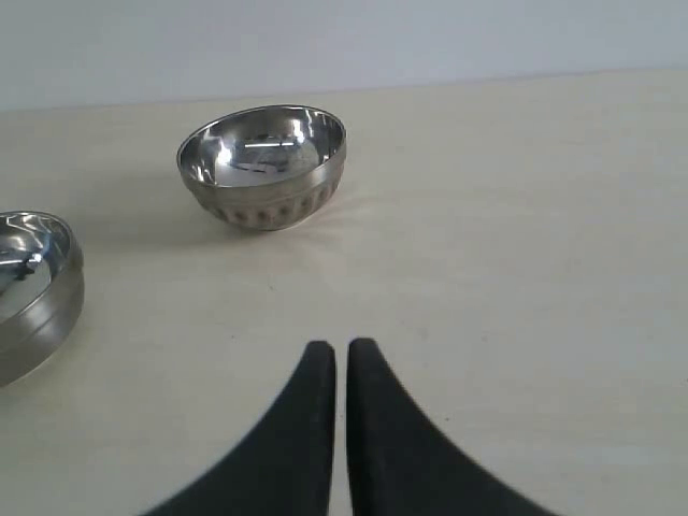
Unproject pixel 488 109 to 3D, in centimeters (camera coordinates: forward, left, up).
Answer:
(58.1, -15.9, 13.9)

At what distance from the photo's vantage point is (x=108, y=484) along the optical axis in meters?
0.282

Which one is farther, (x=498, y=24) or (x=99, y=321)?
(x=498, y=24)

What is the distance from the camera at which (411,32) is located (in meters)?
0.611

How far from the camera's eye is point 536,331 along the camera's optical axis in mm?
329

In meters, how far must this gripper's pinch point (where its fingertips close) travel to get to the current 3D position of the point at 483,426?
0.192

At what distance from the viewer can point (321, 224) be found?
44.4cm

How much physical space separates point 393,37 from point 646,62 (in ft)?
0.949

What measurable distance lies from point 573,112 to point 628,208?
0.570 feet

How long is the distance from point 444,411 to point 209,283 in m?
0.200

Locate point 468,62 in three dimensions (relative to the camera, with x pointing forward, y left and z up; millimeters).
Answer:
(628, -148, 204)

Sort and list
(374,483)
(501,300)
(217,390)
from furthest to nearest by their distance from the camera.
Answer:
(501,300) > (217,390) > (374,483)

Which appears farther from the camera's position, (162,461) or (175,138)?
(175,138)

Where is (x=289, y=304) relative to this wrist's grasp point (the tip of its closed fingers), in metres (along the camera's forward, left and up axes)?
(0.252, 0.037, -0.017)

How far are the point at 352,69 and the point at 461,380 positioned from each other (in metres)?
0.447

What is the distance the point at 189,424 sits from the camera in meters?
0.305

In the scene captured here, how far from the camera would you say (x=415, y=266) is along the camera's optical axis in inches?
15.37

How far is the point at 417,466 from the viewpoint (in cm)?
7.0

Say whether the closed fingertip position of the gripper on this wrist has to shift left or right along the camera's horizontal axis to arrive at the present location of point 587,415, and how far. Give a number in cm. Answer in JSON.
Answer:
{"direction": "right", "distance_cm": 13.0}

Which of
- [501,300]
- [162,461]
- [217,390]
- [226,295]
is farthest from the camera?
[226,295]

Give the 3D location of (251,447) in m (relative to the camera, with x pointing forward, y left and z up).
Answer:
(0.074, 0.013, -0.029)

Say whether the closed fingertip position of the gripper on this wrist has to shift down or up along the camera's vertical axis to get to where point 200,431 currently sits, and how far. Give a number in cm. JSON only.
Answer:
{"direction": "down", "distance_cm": 7.8}

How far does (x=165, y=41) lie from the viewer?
2.113 ft

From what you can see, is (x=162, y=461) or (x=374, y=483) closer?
(x=374, y=483)

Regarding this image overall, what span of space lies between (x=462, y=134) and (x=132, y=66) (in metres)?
0.420

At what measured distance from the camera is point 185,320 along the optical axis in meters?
0.371

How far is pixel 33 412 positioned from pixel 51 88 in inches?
20.45
